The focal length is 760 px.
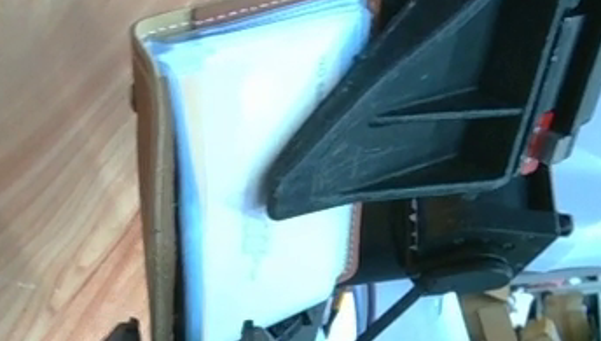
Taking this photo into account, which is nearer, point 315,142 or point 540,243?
point 315,142

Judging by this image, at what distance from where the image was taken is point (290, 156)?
0.20 metres

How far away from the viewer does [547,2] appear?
0.21 m

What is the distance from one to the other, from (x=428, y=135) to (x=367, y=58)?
1.32 inches

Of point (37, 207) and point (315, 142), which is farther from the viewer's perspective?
point (37, 207)

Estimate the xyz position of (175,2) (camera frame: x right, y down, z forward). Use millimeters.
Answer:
(-68, -89, 408)

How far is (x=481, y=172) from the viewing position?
0.754 ft

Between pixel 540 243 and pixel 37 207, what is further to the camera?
pixel 540 243

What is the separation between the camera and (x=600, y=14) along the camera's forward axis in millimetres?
224

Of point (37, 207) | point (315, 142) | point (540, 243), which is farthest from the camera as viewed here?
point (540, 243)

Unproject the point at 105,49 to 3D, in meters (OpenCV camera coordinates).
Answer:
(-0.088, -0.054, 0.336)

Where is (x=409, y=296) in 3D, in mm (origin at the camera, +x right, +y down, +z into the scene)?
(62, 74, 446)

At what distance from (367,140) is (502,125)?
4.2 cm

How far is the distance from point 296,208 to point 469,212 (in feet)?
0.80

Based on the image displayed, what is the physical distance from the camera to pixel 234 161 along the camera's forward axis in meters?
0.18

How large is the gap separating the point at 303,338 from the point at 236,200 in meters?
0.28

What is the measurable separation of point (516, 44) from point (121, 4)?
204 mm

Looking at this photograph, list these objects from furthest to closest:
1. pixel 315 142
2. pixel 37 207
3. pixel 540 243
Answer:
1. pixel 540 243
2. pixel 37 207
3. pixel 315 142

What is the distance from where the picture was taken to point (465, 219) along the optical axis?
42.7 cm

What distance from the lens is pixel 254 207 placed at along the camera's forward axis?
199 mm

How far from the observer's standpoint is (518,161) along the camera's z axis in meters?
0.23

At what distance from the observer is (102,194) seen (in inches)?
12.30

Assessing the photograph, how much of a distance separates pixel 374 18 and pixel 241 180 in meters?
0.06
